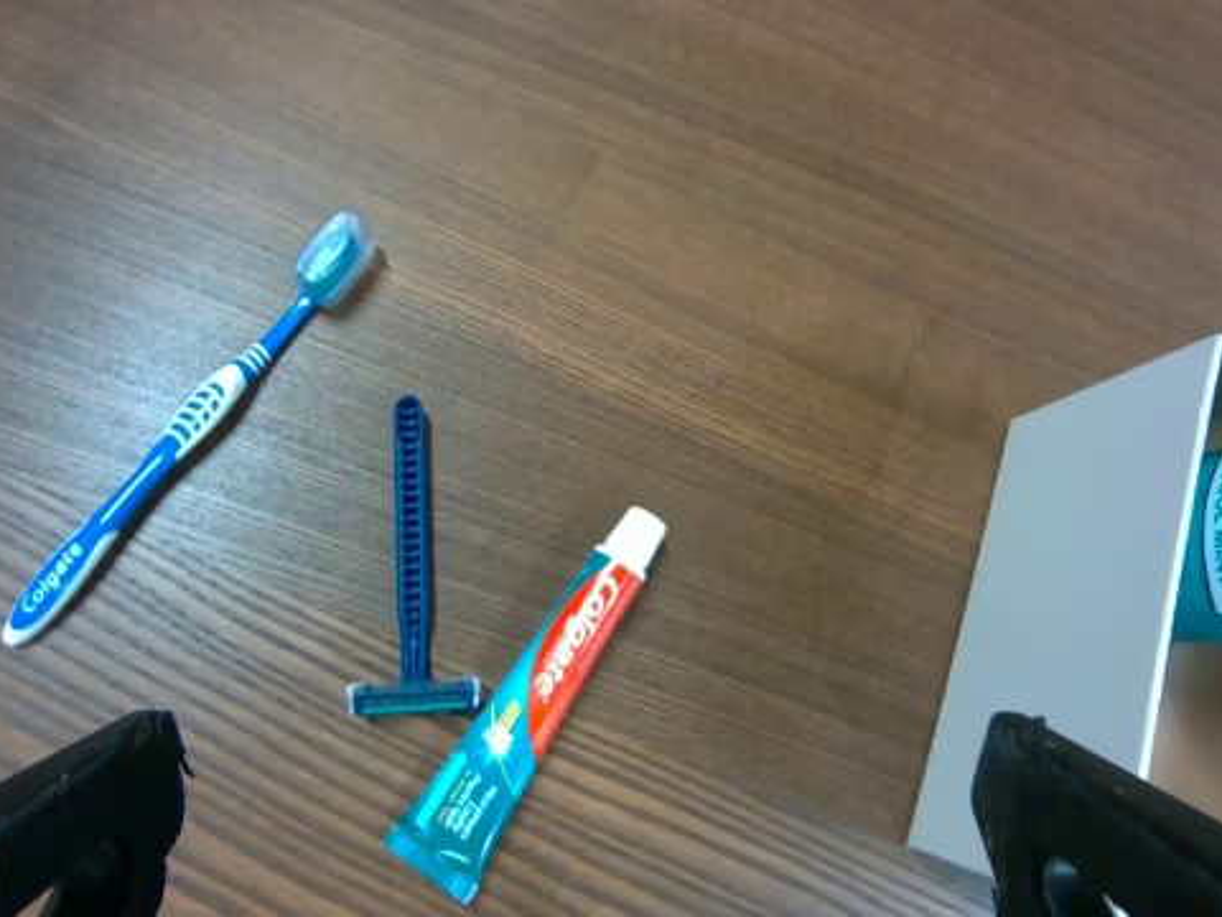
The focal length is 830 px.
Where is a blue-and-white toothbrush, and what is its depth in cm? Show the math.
Pixel: (337, 255)
Edges: (16, 645), (362, 227)
Size in pixels = √((362 − 16)² + (645 − 227)²) = 543 px
True size ≈ 18.5 cm
Distance = focal length × true size ÷ size in pixels = 830 × 18.5 ÷ 543 = 28.3 cm
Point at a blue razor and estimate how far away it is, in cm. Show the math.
Pixel: (421, 696)
Edges: (397, 401), (414, 714)
Size in pixels = √((414 − 397)² + (714 − 401)²) = 313 px
True size ≈ 11.2 cm
Distance = focal length × true size ÷ size in pixels = 830 × 11.2 ÷ 313 = 29.7 cm
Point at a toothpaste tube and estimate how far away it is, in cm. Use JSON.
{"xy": [444, 836], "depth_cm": 27.3}
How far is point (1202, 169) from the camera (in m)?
0.421
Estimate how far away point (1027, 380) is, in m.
0.369
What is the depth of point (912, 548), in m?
0.339
